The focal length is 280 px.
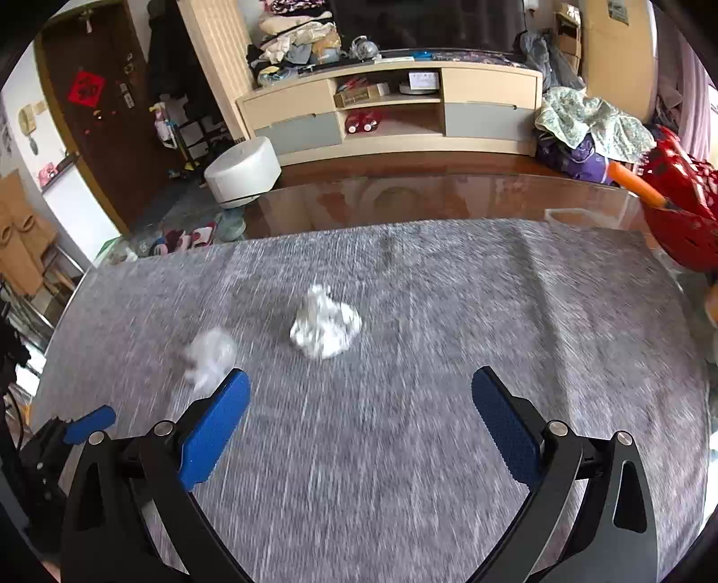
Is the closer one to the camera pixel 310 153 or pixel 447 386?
pixel 447 386

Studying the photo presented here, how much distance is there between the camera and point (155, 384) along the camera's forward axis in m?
0.20

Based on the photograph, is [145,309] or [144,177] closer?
[145,309]

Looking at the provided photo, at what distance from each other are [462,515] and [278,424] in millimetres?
133

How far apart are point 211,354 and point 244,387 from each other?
97mm

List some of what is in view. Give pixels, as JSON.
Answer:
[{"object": "red door sign", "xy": [86, 89]}]

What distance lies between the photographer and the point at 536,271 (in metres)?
0.20

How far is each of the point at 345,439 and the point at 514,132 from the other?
141.7 cm

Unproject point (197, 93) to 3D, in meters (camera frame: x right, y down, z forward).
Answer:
(-1.045, -1.313, 1.204)

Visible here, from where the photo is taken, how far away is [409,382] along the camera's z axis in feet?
0.57

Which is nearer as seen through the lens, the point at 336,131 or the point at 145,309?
the point at 145,309

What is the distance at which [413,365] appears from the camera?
0.18 meters

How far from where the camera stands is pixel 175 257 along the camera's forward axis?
12.74 inches

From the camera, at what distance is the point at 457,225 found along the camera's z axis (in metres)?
0.25

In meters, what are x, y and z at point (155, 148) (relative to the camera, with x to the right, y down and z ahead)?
(-1.601, -1.161, 1.514)

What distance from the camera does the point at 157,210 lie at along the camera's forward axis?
148.8 cm

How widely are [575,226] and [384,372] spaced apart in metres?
0.26

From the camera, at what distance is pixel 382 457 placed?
146mm
